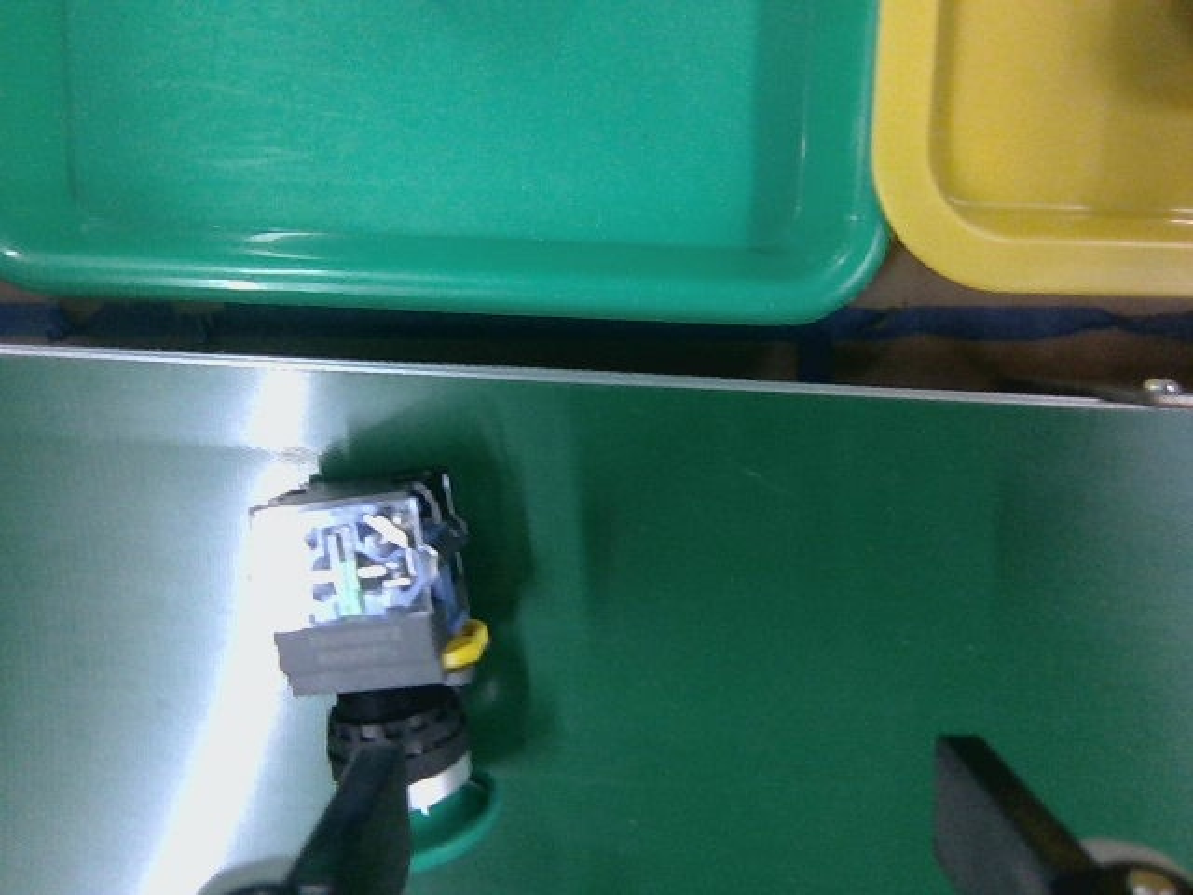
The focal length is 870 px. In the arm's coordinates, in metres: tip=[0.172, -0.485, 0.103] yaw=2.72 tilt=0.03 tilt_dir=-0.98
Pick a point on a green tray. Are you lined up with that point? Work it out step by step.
Green tray: at (647, 159)
Spot straight below the gripper: (656, 687)
Offset right in the picture ~ 0.001 m
Offset up in the picture ~ 0.130 m
Picture right, in the arm's axes = (cos(yaw), sin(yaw)) = (cos(2.72), sin(2.72)) = (-0.912, 0.409)
Picture up, in the arm's axes = (-sin(yaw), cos(yaw)) = (-0.409, -0.912)
Move = offset right * picture right + offset up * picture up = 0.001 * (-0.912, 0.409) + 0.130 * (-0.409, -0.912) = (-0.054, -0.118) m
Goal = tip + move = (0.172, -0.485) + (-0.054, -0.118) = (0.118, -0.603) m
Length of the move = sqrt((-0.054)**2 + (-0.118)**2) = 0.130 m
Lined up (within 0.02 m)? 0.130 >= 0.02, so no
